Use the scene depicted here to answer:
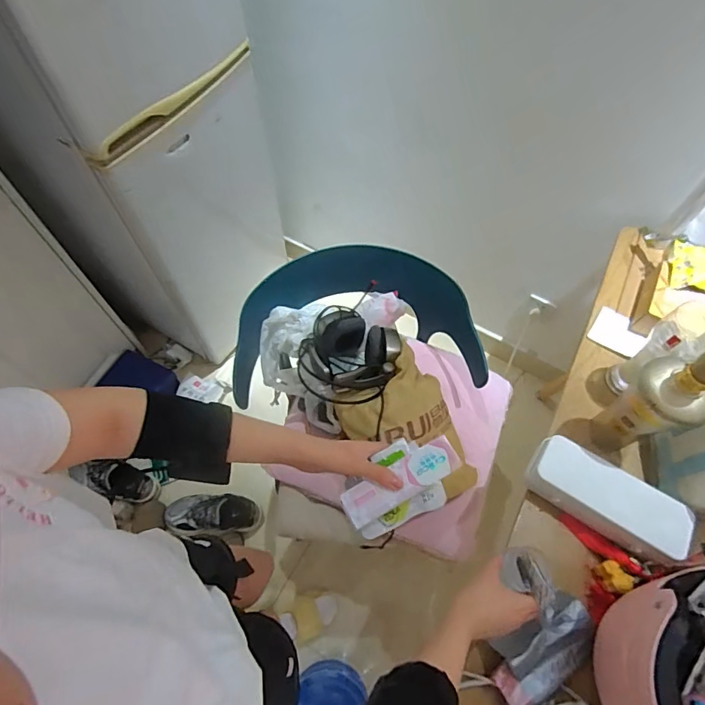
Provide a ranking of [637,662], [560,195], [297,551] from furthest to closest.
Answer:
[297,551] → [560,195] → [637,662]

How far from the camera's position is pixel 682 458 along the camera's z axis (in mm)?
662

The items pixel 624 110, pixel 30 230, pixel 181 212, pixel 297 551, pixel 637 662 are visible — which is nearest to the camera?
pixel 637 662

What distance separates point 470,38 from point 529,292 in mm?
693

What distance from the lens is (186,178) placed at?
148.6 cm

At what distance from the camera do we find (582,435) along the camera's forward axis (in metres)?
0.759

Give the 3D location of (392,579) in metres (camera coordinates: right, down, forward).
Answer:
(0.117, 0.659, 1.298)

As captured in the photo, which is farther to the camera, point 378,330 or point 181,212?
point 181,212

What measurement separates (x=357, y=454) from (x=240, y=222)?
1.387 metres

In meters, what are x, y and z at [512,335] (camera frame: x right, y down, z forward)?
(0.542, -0.057, 1.506)

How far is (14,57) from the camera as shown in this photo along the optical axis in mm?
694

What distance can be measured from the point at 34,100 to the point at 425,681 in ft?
3.329

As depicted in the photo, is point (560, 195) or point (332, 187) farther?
point (332, 187)

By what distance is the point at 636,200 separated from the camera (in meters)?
1.055

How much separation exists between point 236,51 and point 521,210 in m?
0.817

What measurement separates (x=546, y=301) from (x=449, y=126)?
23.71 inches

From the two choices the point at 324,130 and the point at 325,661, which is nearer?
the point at 325,661

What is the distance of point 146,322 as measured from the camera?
5.081ft

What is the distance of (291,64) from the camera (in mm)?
1131

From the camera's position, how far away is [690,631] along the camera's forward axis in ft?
1.497

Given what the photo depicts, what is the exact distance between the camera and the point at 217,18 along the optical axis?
942mm

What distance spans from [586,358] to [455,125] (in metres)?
0.867

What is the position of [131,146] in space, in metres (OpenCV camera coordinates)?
(-0.429, -0.400, 0.867)
